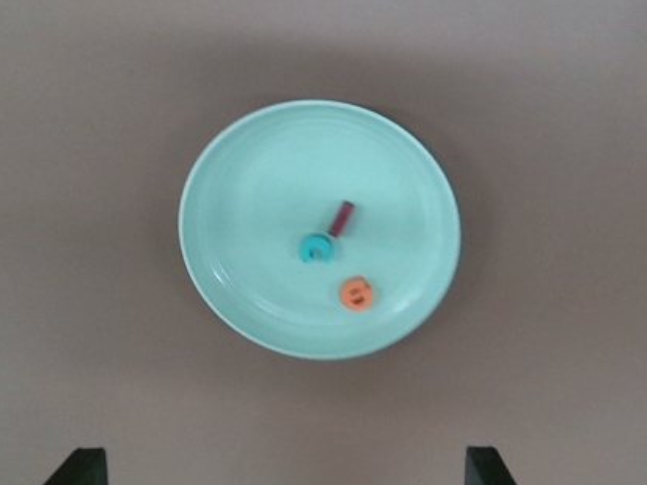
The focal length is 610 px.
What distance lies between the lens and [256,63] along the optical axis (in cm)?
40.4

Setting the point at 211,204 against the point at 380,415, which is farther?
the point at 380,415

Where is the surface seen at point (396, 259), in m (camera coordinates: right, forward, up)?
(0.053, 0.444, -0.012)

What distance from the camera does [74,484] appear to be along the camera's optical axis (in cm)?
13.2

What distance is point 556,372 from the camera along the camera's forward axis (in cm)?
48.3

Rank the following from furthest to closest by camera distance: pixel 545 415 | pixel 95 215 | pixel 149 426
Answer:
1. pixel 149 426
2. pixel 545 415
3. pixel 95 215

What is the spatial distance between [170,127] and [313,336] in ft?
0.610

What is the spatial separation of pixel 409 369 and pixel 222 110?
24.9cm

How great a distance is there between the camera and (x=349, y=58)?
399 mm

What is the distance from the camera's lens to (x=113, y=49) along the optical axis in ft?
1.336

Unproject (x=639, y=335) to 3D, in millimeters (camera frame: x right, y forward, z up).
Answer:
(243, 465, -71)

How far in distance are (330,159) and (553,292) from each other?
196 millimetres

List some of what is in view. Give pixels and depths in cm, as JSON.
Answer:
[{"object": "green plate", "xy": [245, 225], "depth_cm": 44.4}]

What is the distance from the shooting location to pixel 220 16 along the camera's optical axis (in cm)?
39.4

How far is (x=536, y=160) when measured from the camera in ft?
1.368

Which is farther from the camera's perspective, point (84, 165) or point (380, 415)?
point (380, 415)

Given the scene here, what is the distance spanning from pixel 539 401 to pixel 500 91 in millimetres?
255

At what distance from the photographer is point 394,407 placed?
50.8cm
